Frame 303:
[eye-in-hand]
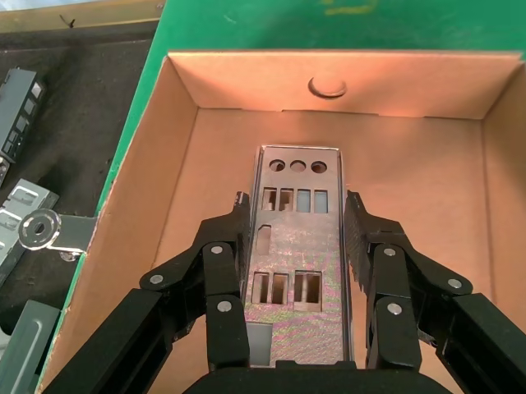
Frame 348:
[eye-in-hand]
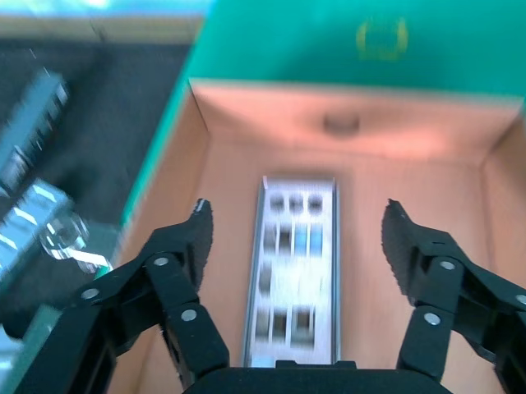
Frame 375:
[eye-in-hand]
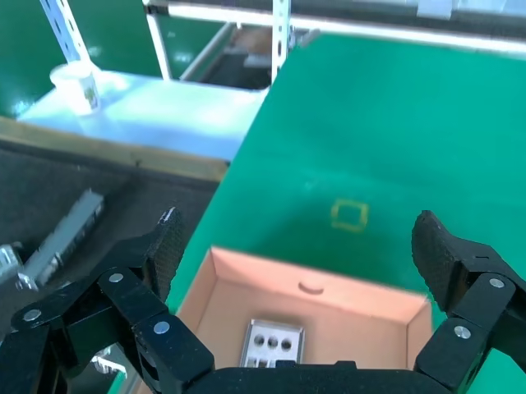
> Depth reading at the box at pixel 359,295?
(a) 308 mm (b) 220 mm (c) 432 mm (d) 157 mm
a
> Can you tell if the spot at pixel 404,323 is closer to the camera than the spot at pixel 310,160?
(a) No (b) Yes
b
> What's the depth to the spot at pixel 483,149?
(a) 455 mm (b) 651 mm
a
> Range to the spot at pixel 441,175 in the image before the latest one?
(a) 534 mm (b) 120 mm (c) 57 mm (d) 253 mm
d
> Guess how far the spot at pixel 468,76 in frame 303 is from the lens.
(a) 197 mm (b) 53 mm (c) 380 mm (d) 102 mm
a
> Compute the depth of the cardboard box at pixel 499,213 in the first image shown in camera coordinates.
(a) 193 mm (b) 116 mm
a
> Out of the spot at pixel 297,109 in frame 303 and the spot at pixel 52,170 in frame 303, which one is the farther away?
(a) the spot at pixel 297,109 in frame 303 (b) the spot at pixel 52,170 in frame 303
b
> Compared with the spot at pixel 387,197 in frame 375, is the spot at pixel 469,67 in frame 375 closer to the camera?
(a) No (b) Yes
a
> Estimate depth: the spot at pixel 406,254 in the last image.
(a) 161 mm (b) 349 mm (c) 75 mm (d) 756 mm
b
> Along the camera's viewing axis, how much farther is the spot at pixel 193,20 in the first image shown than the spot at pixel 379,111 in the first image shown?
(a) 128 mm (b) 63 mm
b
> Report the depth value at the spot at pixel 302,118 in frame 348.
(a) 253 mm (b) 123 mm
a
